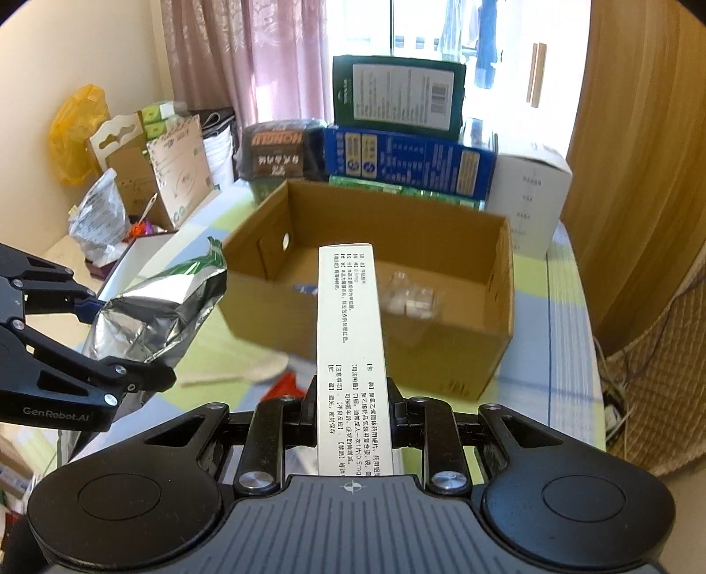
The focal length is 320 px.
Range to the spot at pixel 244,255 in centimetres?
about 39.8 cm

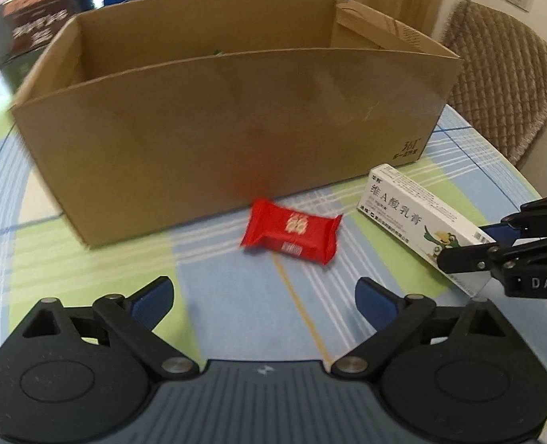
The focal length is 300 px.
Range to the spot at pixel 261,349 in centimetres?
about 16.1 cm

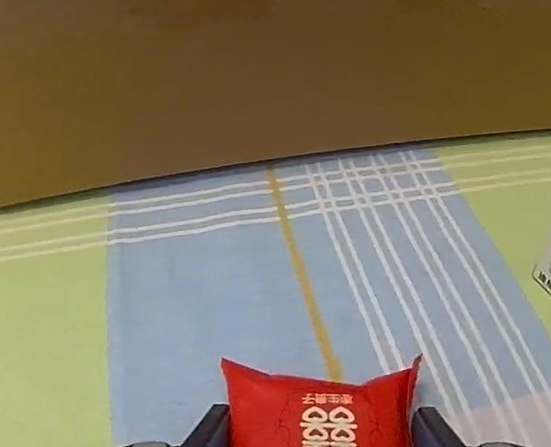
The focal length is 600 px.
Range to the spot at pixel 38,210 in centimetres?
about 23.1 cm

